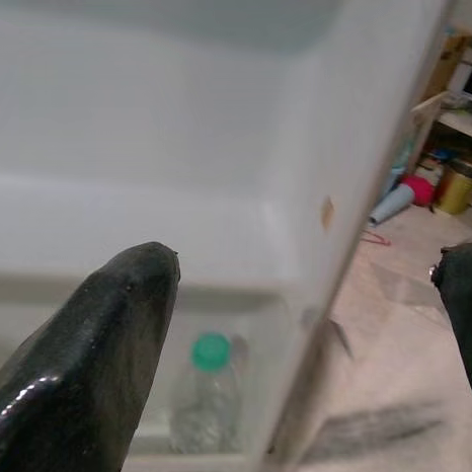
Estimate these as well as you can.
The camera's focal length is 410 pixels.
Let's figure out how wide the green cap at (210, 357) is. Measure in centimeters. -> approximately 2.9 cm
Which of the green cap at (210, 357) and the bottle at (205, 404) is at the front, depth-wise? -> the green cap
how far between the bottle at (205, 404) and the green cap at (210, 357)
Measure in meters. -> approximately 0.075 m
